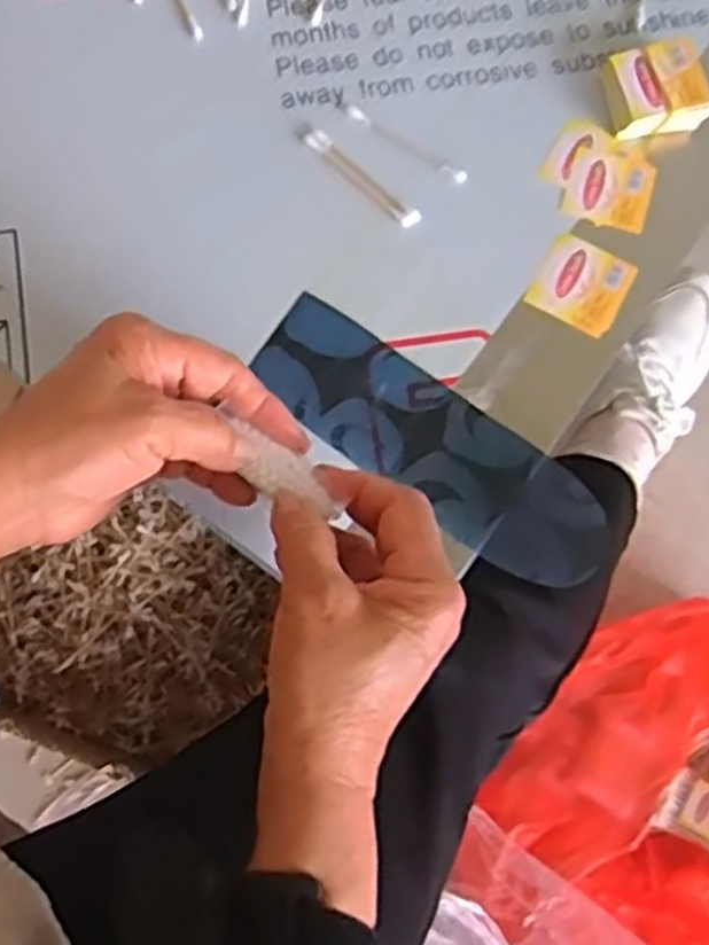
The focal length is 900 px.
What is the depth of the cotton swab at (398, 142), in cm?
47.5
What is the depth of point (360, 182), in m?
0.470
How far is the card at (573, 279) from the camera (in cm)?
46.2
